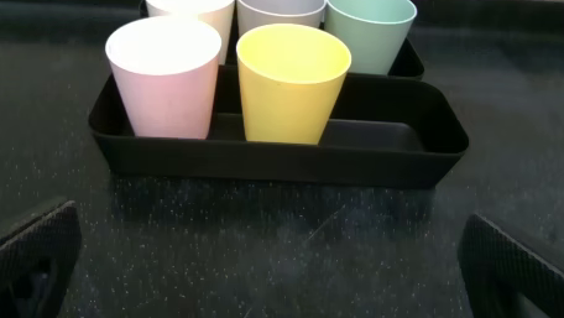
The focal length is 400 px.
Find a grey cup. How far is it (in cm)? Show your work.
Pixel: (275, 0)
Endpoints: (238, 8), (324, 1)
Size in pixels = sqrt((324 - 238)^2 + (8 - 1)^2) = 86 px
Physical size: about 7.6 cm
Distance from the camera = focal length * physical size / size in pixels = 400 * 7.6 / 86 = 35.3 cm
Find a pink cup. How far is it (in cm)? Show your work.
Pixel: (162, 48)
Endpoints: (159, 137), (164, 17)
Size in pixels = sqrt((164 - 159)^2 + (137 - 17)^2) = 120 px
Physical size: about 8.5 cm
Distance from the camera = focal length * physical size / size in pixels = 400 * 8.5 / 120 = 28.3 cm
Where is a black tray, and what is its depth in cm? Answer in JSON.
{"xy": [390, 130], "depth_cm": 34.0}
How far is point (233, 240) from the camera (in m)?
0.253
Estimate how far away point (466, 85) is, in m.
0.406
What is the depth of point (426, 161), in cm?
26.6
